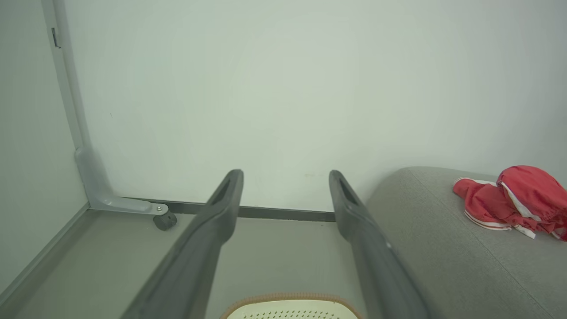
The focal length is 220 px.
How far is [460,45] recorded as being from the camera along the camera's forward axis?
0.541 meters

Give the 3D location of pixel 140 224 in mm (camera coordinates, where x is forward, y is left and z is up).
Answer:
(643, 446, -168)

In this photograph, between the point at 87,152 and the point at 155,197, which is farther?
the point at 155,197

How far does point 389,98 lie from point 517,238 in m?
0.439

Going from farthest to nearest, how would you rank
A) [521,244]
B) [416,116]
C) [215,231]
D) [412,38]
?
[416,116], [412,38], [521,244], [215,231]

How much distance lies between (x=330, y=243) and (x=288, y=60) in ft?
1.995

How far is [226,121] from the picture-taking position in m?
0.576

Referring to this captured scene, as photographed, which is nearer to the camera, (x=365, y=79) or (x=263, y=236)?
(x=365, y=79)

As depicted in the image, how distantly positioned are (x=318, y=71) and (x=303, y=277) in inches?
22.76

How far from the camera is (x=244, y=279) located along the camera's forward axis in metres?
0.585

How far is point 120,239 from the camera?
58.8 centimetres

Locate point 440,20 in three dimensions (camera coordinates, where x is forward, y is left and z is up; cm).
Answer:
(50.3, -38.3, 37.1)

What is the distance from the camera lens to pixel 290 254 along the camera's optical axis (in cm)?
68.8

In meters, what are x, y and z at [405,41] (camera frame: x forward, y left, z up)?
(0.524, -0.302, 0.324)

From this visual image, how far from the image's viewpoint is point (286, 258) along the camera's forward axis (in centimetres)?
67.3

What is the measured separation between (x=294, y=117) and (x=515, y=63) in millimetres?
665

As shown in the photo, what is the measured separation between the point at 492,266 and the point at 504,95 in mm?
559

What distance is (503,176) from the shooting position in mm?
415

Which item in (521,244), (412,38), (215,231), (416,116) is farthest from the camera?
(416,116)

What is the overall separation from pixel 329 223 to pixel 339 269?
19.4 centimetres

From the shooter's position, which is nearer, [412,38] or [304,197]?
[412,38]

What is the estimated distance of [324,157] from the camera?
683mm

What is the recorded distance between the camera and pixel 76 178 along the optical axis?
52.5cm
